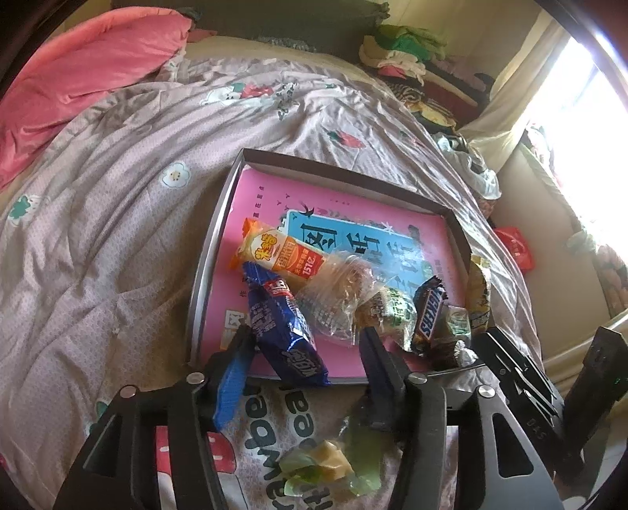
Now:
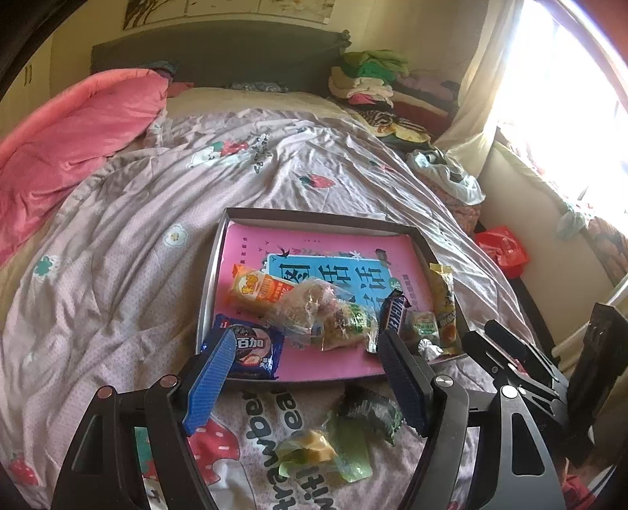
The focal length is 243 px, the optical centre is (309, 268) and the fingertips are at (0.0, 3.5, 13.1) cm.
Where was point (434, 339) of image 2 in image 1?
[466, 341]
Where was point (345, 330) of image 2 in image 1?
[383, 321]
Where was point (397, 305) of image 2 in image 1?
[435, 295]
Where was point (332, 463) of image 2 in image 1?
[344, 479]
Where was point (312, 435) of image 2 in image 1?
[327, 448]
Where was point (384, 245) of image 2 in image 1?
[418, 222]
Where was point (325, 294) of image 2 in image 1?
[364, 273]
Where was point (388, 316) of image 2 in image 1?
[424, 307]
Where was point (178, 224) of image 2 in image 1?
[181, 162]
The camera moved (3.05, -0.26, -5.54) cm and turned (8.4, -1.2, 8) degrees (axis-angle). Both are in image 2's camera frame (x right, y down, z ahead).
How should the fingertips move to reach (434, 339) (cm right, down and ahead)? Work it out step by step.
Match in image 1: (466, 341)
Lens distortion: too large to triangulate
Depth by eye ≈ 23.6 cm
Right of the camera ≈ 13.9 cm
Down from the camera ≈ 8.0 cm
Offset = (right, down, depth) - fingertips = (13.9, 8.0, 23.6) - (0.0, 3.5, 13.1) = (13.9, 4.5, 10.5) cm
Would the fingertips close on that exact spot? no
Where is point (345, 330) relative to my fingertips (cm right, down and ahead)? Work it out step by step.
Match in image 1: (383, 321)
Lens distortion: small
With the camera's turn undone = (383, 321) rotated by (-8.4, 1.2, -8) degrees = (401, 348)
Disparity in x = 401 - 345 = 56 px
Pixels from centre = 401 - 309 = 92 px
Depth = (focal length · move right - pixels from centre · move ahead) / disparity = (243 · 3.05 - 92 · (-5.54)) / 56 = (741.15 - (-509.68)) / 56 = 1250.83 / 56 = 22.3 cm
Right of the camera ≈ 3.4 cm
Down from the camera ≈ 5.9 cm
Offset = (right, down, depth) - fingertips = (3.4, 5.9, 22.3) - (0.0, 3.5, 13.1) = (3.4, 2.4, 9.2) cm
Would the fingertips close on that exact spot? no
